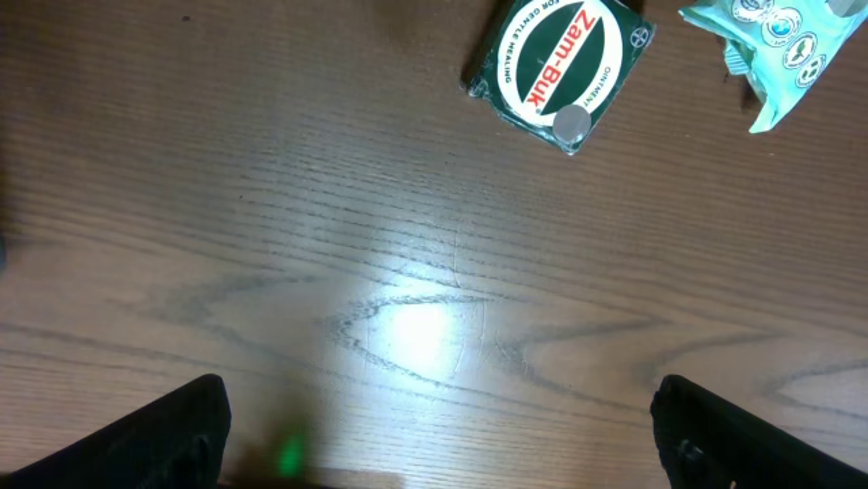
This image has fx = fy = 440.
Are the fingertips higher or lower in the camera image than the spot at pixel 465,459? Higher
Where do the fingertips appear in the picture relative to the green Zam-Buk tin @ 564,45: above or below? Below
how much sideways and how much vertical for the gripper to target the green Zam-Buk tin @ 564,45 Right 5.5 cm and up 6.6 cm
